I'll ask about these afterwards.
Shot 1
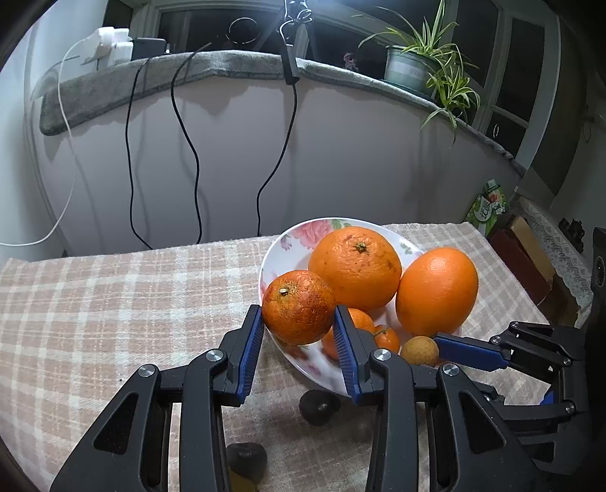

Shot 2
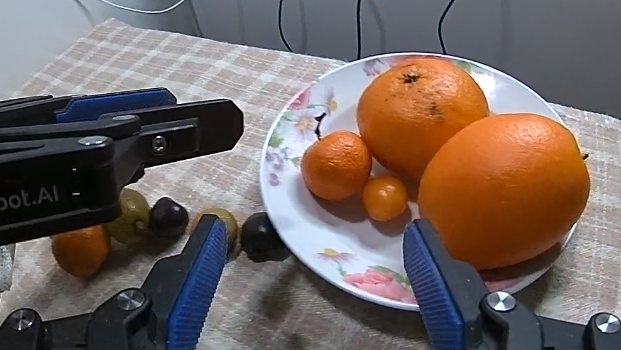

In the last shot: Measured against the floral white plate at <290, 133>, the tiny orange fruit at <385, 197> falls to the right in the image.
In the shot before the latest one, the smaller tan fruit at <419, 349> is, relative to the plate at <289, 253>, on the right.
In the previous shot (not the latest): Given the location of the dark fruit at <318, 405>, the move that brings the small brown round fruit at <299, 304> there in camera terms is 1.2cm to the right, 6.9cm down and 1.4cm forward.
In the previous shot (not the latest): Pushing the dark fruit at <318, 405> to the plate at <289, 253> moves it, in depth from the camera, farther
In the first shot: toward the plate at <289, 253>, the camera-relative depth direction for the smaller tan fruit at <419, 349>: farther
